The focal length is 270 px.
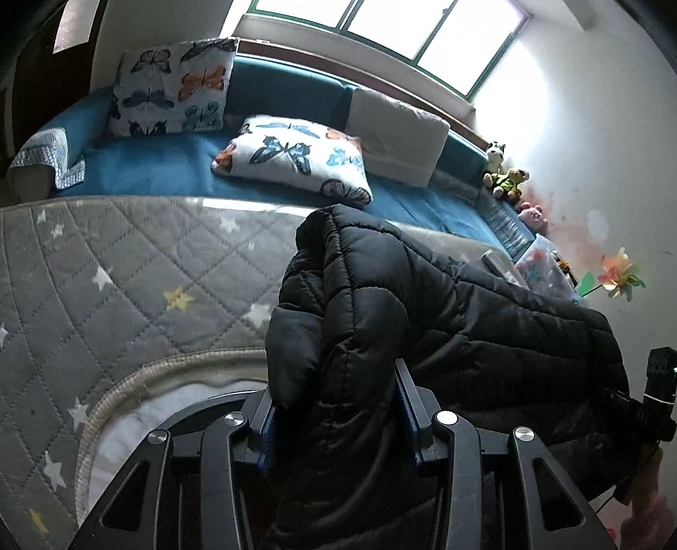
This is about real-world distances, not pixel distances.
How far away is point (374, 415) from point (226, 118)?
1405mm

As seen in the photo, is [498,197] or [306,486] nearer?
[306,486]

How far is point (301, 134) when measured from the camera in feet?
3.34

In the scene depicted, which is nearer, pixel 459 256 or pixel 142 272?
pixel 142 272

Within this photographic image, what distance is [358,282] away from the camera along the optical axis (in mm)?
110

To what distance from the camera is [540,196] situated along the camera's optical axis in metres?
1.59

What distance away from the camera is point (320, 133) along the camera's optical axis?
1.08 meters

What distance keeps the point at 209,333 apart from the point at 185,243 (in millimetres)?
119

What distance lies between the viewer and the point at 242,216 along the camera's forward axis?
33.7cm

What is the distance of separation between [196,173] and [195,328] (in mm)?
799

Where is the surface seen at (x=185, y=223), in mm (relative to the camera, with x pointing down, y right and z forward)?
(-67, -188, 293)

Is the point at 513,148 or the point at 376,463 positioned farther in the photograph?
the point at 513,148

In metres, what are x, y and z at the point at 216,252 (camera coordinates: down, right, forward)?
(-0.028, -0.138, 0.285)

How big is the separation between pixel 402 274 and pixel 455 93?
258.5cm

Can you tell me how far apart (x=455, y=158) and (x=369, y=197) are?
100.0 centimetres

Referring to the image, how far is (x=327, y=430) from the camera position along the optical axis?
80 mm

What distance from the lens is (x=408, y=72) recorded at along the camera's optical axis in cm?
163.8

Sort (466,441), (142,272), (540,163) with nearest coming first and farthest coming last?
(466,441)
(142,272)
(540,163)

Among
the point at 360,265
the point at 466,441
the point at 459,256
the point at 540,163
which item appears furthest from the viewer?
the point at 540,163

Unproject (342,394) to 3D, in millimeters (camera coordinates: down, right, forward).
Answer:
(40, 1, 85)

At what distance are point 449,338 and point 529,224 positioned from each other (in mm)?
1974

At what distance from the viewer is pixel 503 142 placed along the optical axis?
71.16 inches

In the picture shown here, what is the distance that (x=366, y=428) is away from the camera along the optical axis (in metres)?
0.08
